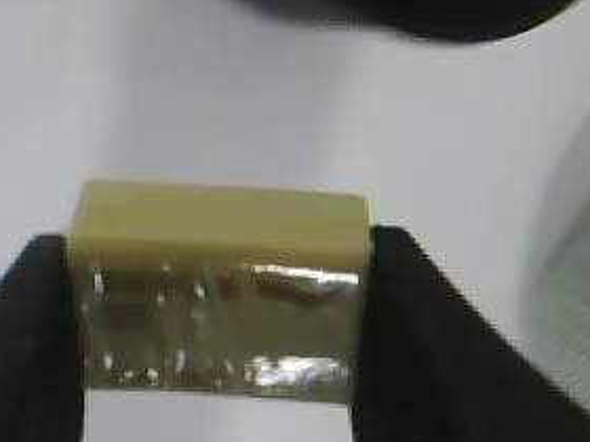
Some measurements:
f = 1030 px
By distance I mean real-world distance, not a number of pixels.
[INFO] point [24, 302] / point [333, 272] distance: 31mm
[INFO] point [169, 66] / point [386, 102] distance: 64mm
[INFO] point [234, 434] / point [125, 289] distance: 205mm
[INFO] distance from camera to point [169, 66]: 278mm
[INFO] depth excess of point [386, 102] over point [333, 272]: 190mm
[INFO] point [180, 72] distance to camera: 279mm
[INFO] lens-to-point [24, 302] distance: 100mm
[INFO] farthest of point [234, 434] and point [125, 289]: point [234, 434]
